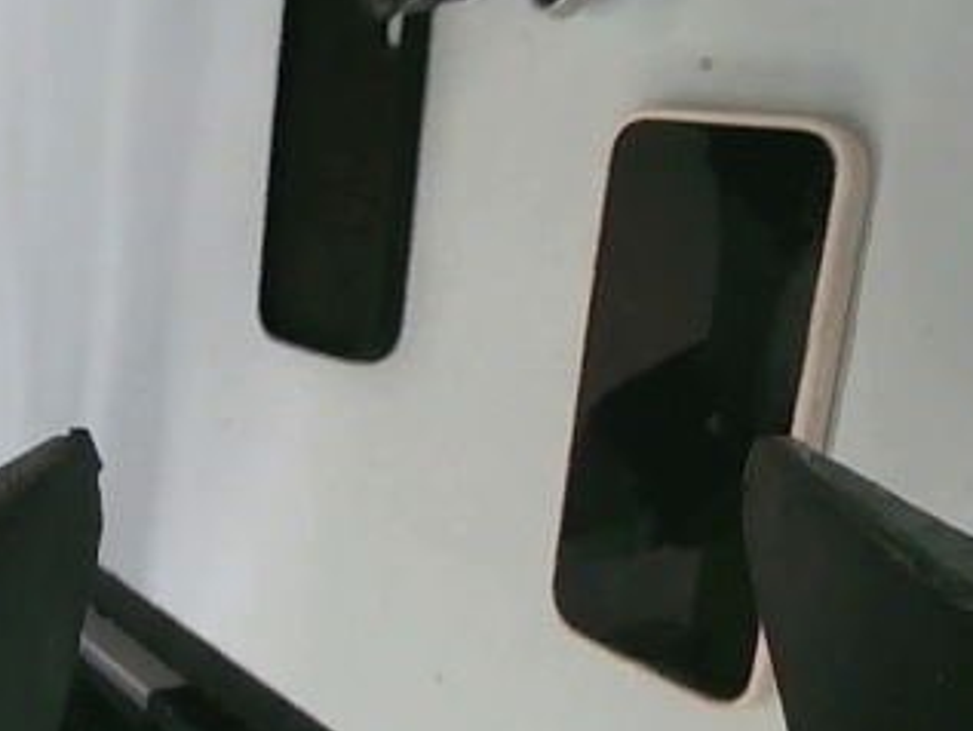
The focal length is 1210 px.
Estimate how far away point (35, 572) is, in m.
0.127
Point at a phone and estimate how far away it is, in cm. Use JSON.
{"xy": [735, 213], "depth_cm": 30.1}
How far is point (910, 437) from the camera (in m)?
0.278
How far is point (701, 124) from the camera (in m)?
0.307
